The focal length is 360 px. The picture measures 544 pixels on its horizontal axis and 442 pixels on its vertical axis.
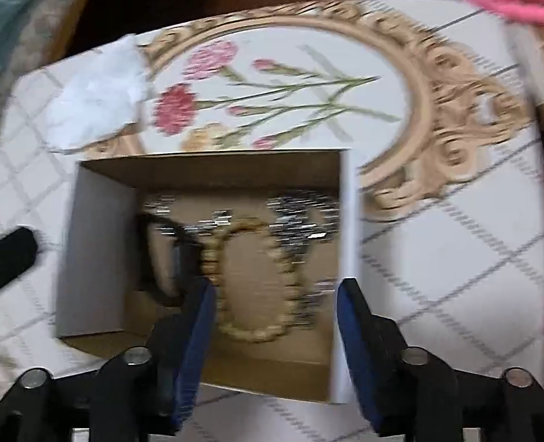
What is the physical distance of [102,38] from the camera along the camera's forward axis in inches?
38.42

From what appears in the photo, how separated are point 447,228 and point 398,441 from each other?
14.6cm

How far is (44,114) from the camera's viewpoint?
1.105 ft

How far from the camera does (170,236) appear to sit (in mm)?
260

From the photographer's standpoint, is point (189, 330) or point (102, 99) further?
point (102, 99)

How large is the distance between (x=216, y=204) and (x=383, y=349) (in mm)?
188

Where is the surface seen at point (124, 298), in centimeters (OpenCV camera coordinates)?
(-11.6, 6.3, 26.2)

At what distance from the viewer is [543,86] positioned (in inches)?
16.24

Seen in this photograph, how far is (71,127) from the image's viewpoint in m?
0.31

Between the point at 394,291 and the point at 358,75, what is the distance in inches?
6.16

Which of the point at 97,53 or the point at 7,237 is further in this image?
the point at 97,53

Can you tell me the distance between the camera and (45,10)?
42.3 centimetres

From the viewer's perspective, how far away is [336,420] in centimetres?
20.9

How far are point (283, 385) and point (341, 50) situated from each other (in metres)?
0.24

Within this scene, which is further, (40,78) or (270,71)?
(40,78)

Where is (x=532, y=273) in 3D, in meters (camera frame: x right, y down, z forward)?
(0.170, 0.038, 0.189)

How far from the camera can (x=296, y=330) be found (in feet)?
0.74
